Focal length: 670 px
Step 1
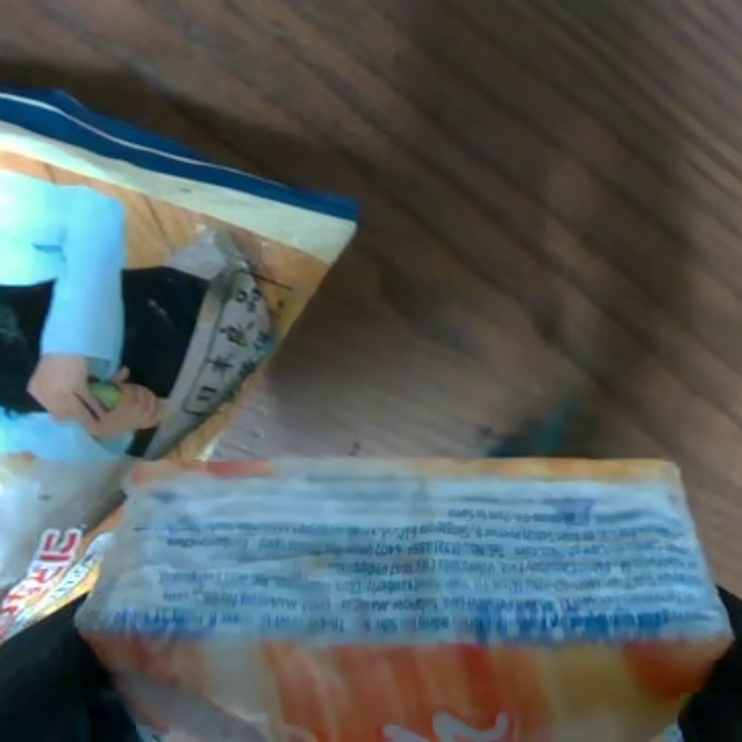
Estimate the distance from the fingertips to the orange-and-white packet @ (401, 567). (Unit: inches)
about 0.9 inches
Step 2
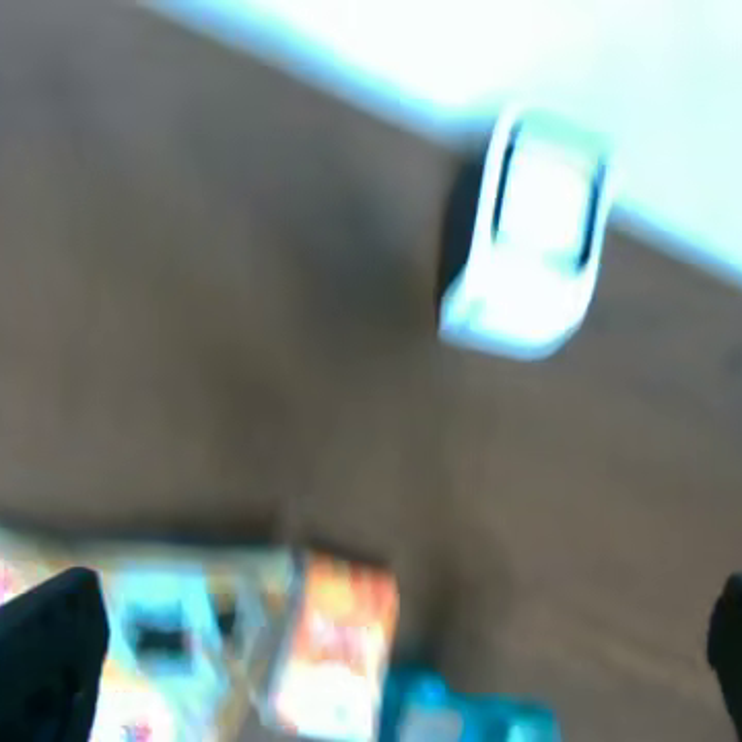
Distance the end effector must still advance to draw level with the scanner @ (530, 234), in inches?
about 13.2 inches
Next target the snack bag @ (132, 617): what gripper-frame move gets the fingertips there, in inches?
left: 4.4 inches; down: 5.5 inches; forward: 5.2 inches
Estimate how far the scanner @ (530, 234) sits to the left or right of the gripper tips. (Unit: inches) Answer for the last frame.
right: 3.0 inches
